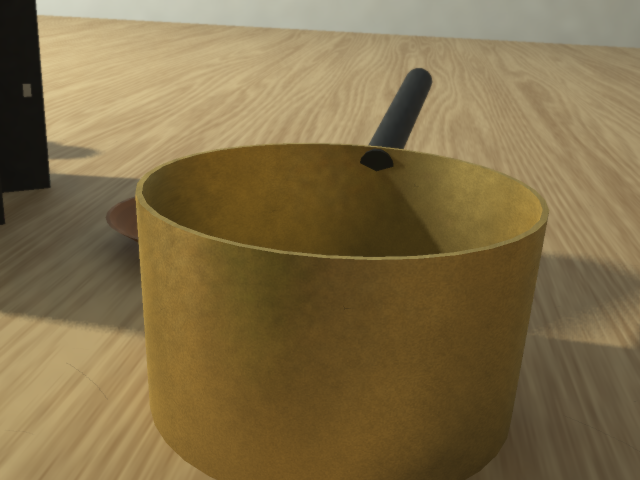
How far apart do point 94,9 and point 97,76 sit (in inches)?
64.46

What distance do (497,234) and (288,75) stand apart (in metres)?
1.261

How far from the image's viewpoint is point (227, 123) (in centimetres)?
109.9

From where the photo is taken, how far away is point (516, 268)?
0.318m

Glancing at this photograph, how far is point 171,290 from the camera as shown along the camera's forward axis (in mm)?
322

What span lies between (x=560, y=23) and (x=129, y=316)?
2.606m

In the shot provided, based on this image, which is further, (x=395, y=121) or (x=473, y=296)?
(x=395, y=121)

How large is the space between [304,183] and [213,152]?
0.065m

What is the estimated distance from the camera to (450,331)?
0.304 meters

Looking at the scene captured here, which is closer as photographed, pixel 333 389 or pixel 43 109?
pixel 333 389

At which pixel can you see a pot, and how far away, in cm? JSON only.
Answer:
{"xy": [336, 326], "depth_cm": 29.2}

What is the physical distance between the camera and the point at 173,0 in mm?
2899

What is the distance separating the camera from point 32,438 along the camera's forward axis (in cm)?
36.0

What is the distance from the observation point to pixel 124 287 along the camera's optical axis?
1.743 feet

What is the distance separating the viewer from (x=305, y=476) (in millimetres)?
319

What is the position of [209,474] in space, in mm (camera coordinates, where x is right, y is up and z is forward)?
(-50, -105, 339)

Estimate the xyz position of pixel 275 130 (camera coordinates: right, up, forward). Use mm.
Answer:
(-63, 155, 1067)

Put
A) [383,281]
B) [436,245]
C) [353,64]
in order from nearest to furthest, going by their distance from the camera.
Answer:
[383,281]
[436,245]
[353,64]
